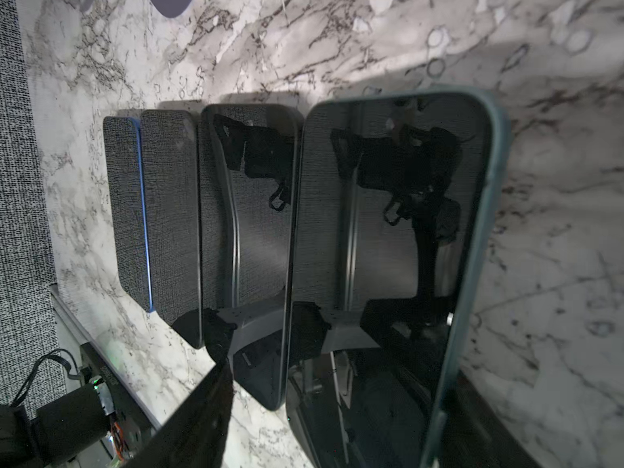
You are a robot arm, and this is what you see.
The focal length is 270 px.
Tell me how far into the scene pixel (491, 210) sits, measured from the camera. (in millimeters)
About 74 mm.
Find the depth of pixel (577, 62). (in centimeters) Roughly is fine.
About 6 cm.
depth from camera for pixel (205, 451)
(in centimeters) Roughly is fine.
About 6 cm.
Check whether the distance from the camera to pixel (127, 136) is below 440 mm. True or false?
True.
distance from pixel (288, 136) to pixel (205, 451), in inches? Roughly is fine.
About 4 in.
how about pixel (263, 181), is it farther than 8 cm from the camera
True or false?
True.
